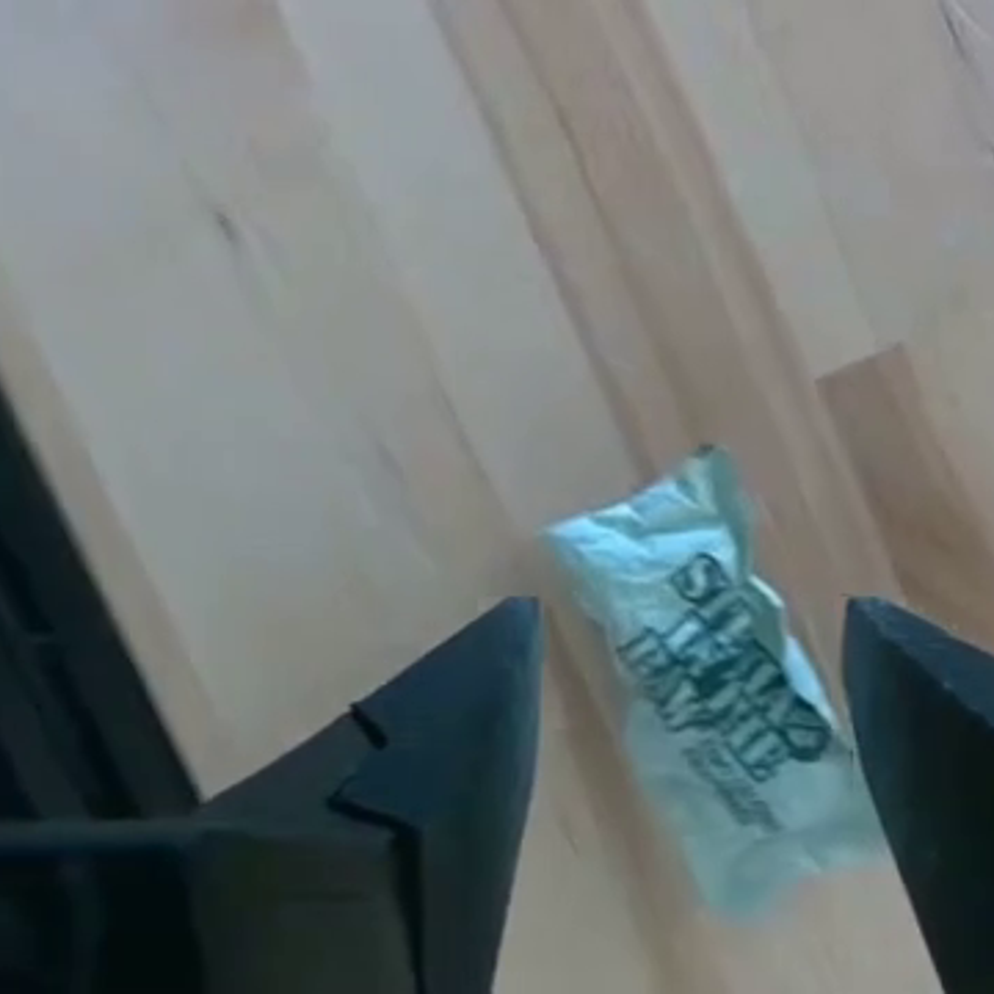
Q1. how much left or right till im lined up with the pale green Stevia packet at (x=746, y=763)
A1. Around 0.5 cm to the right.

